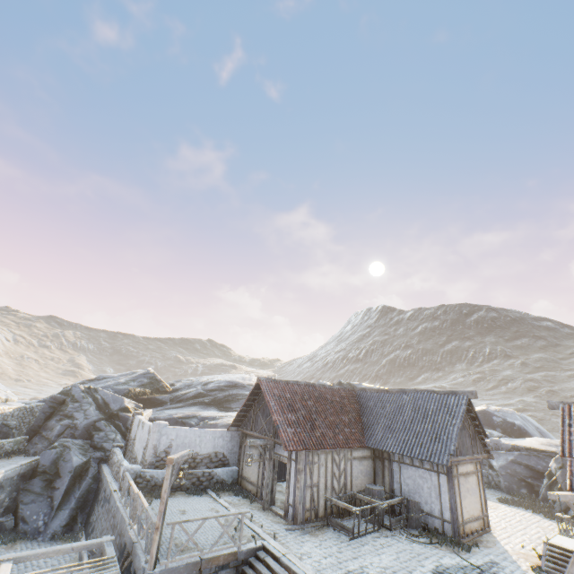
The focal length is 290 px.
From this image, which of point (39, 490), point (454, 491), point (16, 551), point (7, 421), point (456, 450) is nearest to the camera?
point (454, 491)

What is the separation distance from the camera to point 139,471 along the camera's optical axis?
1475 cm

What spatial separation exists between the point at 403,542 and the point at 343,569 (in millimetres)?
3773

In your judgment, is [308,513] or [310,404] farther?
[310,404]

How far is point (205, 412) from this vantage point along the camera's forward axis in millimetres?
26453

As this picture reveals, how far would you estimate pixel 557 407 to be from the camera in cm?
1228

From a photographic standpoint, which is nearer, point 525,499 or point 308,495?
point 308,495

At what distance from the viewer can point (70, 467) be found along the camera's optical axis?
18125mm

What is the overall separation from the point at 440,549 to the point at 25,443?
2712 cm

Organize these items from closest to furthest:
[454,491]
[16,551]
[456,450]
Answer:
[454,491], [456,450], [16,551]

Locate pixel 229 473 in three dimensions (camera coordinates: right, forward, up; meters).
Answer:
(-3.33, 16.53, -10.72)

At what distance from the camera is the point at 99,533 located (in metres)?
14.2

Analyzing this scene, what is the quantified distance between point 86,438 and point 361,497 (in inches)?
754

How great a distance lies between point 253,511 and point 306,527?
278cm

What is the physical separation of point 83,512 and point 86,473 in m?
2.10

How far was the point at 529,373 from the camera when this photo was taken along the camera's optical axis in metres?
69.1

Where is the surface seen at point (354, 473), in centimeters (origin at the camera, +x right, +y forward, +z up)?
(348, 1477, -957)

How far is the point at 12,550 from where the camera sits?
14742mm

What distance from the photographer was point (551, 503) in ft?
55.6

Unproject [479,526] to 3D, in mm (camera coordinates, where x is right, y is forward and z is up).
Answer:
(8766, 13078, -10892)

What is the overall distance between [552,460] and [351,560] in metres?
16.3

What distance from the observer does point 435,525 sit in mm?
12758
